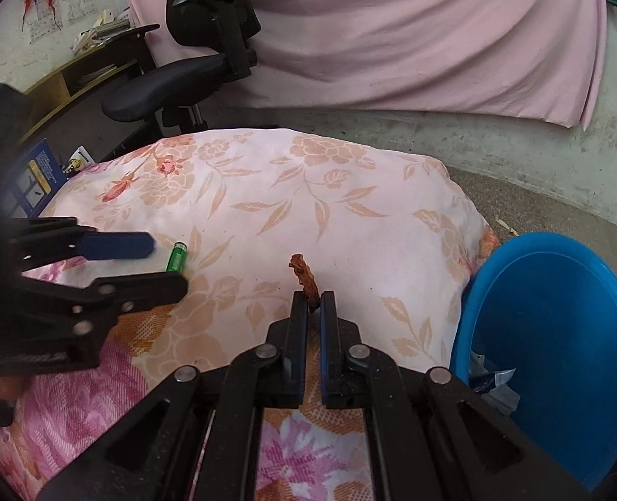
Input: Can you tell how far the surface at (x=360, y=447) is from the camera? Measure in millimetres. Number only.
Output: 77
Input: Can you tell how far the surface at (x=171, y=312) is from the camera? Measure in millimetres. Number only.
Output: 122
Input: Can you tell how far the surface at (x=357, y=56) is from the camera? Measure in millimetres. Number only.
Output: 661
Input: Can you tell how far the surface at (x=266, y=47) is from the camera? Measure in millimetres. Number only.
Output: 701
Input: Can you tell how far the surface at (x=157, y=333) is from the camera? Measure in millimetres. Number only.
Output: 112
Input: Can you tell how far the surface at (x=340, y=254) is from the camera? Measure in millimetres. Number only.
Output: 142
